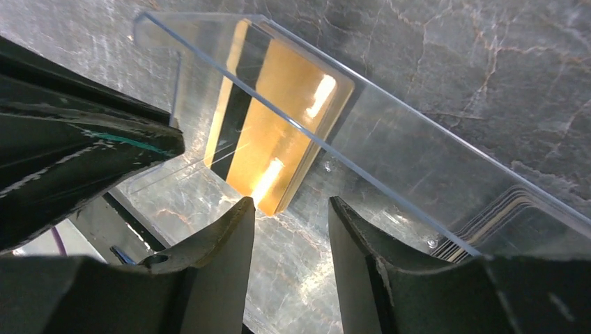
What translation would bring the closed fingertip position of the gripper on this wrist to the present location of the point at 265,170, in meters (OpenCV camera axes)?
(-0.014, -0.016, 0.012)

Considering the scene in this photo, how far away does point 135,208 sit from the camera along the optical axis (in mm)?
294

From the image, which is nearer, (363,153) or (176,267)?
(176,267)

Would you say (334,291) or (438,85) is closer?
(438,85)

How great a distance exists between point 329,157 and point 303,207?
0.126 ft

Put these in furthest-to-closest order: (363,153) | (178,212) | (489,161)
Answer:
1. (178,212)
2. (363,153)
3. (489,161)

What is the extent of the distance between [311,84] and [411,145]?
0.167ft

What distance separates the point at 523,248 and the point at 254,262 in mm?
165

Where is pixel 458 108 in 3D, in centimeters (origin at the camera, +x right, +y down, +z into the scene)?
(6.3, -2.3, 11.4)

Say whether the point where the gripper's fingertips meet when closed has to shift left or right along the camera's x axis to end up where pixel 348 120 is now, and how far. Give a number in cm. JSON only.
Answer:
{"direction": "right", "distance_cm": 2.6}

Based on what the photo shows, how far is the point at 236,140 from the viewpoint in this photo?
0.544 ft

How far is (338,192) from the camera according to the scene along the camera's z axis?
159 mm

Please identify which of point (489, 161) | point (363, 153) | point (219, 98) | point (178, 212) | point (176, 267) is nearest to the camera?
point (176, 267)

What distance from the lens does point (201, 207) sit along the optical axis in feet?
0.760

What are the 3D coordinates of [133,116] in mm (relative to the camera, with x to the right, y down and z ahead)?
(-64, -21, 120)

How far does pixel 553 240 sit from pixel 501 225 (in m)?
0.017

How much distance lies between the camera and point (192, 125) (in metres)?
0.199

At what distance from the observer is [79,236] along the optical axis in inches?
15.93

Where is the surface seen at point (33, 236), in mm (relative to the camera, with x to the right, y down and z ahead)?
(-96, 25, 110)

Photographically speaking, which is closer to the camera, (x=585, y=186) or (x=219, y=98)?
(x=585, y=186)

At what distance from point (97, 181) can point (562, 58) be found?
0.570 feet

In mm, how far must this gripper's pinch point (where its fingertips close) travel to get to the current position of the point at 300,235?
45

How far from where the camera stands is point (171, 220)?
266 mm

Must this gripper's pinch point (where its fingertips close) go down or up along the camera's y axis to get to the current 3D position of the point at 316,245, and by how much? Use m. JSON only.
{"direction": "down", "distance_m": 0.030}

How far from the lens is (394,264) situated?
0.069 meters

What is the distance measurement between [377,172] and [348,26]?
0.065m

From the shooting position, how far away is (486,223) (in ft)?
0.410
